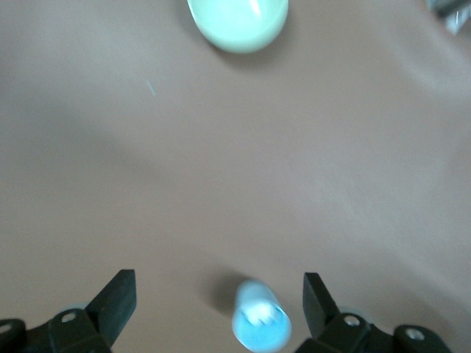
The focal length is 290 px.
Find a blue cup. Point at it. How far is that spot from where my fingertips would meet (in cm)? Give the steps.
Where the fingertips would meet: pixel (219, 287), depth ≈ 16.4 cm
Blue cup: pixel (260, 323), depth ≈ 43.5 cm
Ahead = object depth - fingertip depth = 43.5 - 16.4 = 27.1 cm
Right of the fingertips ≈ 4.6 cm
Down from the fingertips ≈ 15.8 cm
Total distance = √(ahead² + right² + down²) = √(27.1² + 4.6² + 15.8²) = 31.7 cm
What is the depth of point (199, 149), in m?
0.450
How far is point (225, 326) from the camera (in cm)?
48.7
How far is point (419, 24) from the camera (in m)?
0.448
